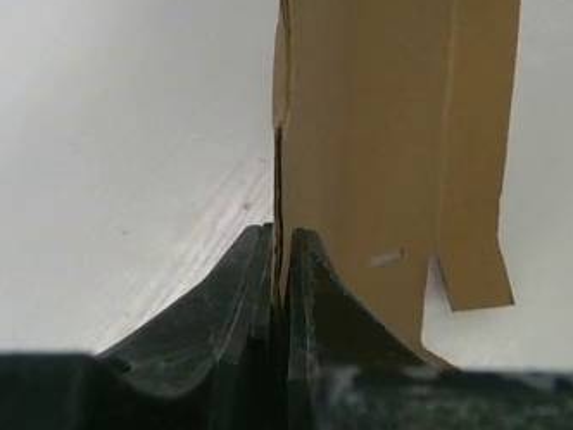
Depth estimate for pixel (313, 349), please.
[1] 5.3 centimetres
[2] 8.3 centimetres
2
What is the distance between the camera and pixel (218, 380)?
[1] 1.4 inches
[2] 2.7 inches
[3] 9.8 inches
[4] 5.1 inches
2
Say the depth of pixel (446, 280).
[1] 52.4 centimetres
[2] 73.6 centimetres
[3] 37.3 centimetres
3
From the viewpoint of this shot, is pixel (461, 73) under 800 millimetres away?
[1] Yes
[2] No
1
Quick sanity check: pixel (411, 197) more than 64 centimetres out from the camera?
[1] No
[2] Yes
1
